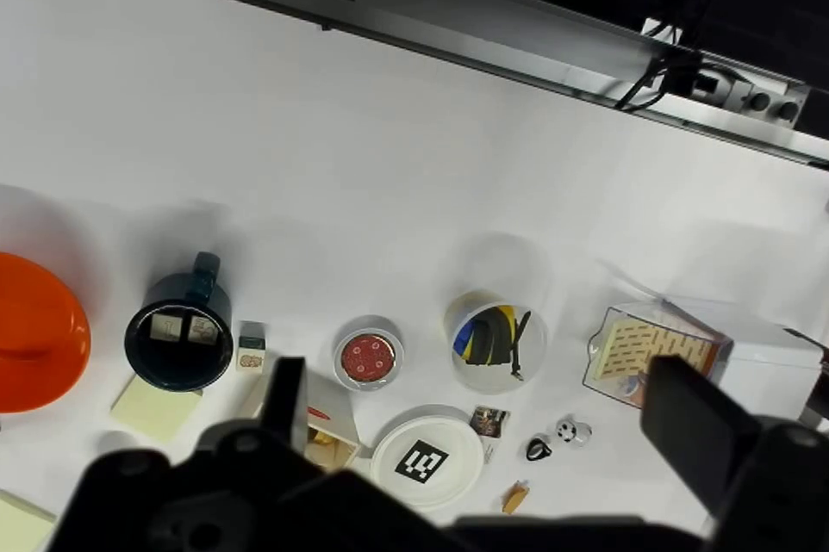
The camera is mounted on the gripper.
<question>How far is it from the red disc at [367, 358] over to the black-and-white marker at [423, 462]?</question>
<answer>Around 181 mm.</answer>
<question>If I'm looking through this camera, how far away is the red disc?</question>
<answer>Its depth is about 757 mm.</answer>
<question>Find the true width of the dark mug.</question>
<answer>Probably around 99 mm.</answer>
